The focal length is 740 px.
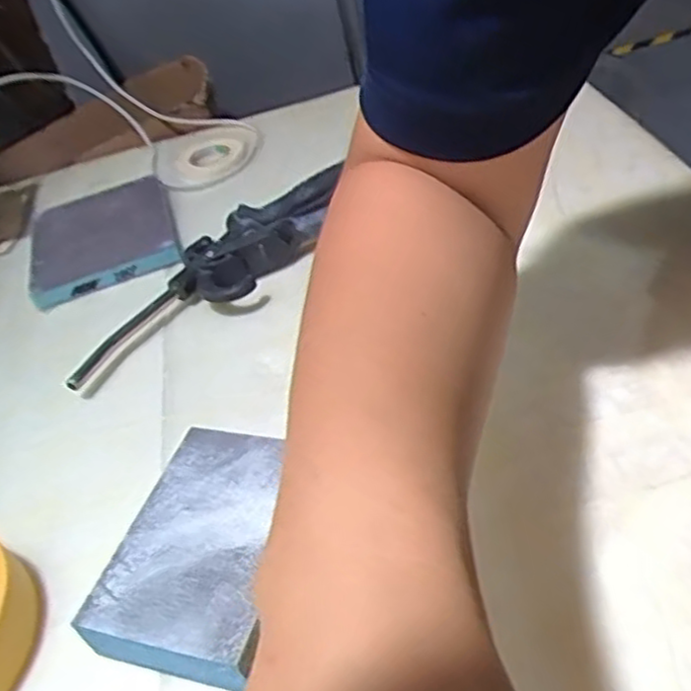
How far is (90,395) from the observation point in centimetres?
40.7

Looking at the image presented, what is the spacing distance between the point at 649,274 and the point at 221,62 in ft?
1.529

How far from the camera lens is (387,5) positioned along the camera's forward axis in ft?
0.777

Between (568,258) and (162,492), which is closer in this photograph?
(162,492)

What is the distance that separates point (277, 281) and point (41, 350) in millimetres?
151

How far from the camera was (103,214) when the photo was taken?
0.519 metres

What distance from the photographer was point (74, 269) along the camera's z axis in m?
0.475

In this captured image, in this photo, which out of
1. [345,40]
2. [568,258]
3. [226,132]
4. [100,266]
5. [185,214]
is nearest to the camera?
[568,258]

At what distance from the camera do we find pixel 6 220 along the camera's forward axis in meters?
0.550

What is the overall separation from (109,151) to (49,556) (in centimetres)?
39.8

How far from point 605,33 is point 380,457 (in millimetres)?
161

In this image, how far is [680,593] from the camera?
0.258 meters

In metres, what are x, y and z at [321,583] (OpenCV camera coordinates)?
(-0.005, 0.047, 0.144)

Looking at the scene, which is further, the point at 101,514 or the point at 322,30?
the point at 322,30

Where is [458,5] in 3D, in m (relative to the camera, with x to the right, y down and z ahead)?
(0.033, -0.100, 0.216)

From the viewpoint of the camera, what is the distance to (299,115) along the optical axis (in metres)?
0.612

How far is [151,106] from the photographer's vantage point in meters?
0.673

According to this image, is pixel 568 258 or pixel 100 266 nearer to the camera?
pixel 568 258

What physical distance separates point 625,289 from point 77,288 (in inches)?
12.92

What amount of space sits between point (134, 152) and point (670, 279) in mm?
463

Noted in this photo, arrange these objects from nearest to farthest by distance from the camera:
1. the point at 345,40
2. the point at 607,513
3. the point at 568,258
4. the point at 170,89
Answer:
the point at 607,513 < the point at 568,258 < the point at 170,89 < the point at 345,40

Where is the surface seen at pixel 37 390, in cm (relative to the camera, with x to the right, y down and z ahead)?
(-18.1, 2.6, 43.2)

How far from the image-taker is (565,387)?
1.107ft
